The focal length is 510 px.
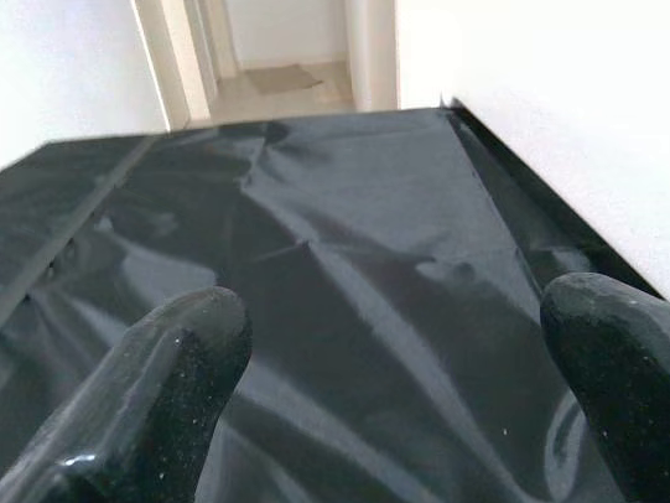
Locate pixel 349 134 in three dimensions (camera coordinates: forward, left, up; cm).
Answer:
(50.3, -1.5, 11.7)

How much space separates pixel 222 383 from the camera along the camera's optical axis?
0.086 meters

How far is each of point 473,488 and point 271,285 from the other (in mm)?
159

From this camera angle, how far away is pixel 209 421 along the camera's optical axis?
0.082 m

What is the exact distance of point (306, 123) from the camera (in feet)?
1.774

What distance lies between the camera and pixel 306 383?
0.229m

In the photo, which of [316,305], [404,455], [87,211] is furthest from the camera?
[87,211]

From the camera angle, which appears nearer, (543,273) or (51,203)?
(543,273)

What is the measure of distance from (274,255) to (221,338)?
0.241 m

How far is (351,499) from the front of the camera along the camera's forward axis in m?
0.180

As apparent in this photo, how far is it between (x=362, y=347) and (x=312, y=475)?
71mm

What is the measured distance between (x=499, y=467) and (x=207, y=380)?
14.8cm

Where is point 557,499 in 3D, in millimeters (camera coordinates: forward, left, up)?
(175, -79, -88)

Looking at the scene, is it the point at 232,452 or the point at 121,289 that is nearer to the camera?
the point at 232,452

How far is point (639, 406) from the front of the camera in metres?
0.070

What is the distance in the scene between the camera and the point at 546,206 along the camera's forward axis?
35.5cm

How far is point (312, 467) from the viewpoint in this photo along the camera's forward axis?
7.55 inches

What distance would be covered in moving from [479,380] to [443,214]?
15.6 centimetres

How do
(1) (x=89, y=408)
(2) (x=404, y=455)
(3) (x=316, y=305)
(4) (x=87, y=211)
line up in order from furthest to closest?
(4) (x=87, y=211) → (3) (x=316, y=305) → (2) (x=404, y=455) → (1) (x=89, y=408)

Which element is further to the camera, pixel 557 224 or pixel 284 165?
pixel 284 165

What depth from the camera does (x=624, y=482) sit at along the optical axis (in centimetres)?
7.5

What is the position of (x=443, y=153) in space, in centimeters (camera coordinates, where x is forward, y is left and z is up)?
(45.0, -9.8, 8.8)

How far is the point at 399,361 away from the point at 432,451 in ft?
0.164
